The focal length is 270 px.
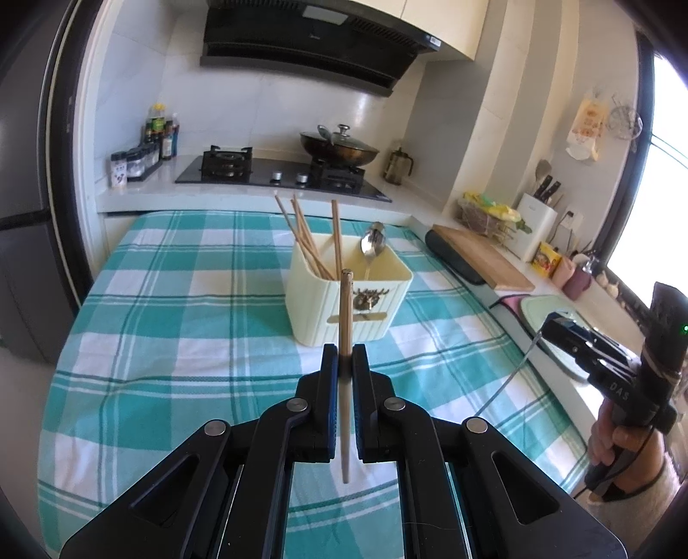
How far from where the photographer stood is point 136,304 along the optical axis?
0.34 metres

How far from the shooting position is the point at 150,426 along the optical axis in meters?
0.21

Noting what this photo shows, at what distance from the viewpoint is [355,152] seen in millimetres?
861

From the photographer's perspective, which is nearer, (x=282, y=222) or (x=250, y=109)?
(x=282, y=222)

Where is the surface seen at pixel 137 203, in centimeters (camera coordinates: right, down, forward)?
(-56.8, -22.6, 55.1)

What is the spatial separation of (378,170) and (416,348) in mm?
1155

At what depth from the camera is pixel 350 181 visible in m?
0.96

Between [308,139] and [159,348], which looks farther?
[308,139]

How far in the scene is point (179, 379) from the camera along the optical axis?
0.28 metres

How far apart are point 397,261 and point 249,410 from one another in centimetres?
30.6

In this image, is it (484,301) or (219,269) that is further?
(484,301)

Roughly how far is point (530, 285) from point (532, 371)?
11.41 inches

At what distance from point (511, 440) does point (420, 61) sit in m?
1.57

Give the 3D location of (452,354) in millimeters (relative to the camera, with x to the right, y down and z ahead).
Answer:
(202, 128, 447)

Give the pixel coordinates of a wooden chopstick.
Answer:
(345,318)

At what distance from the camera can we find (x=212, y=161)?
763 mm

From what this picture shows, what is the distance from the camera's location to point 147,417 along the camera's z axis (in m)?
0.22

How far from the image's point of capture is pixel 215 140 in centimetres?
98.1
